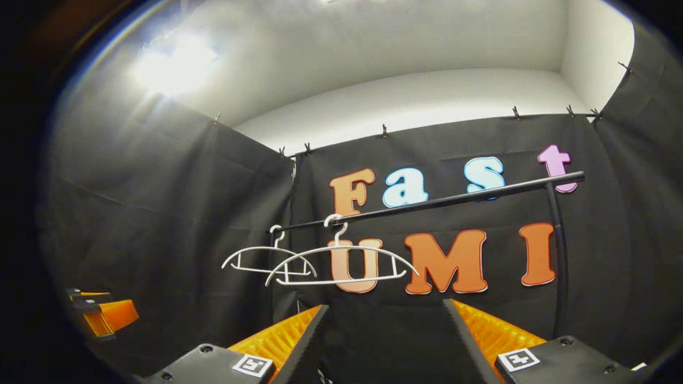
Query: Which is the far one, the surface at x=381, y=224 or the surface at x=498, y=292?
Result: the surface at x=381, y=224
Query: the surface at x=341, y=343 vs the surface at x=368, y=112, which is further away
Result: the surface at x=368, y=112
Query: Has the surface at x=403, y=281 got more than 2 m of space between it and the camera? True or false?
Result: false
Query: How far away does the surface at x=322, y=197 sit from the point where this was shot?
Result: about 1.506 m
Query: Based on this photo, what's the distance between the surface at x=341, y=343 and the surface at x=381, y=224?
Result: about 0.814 m
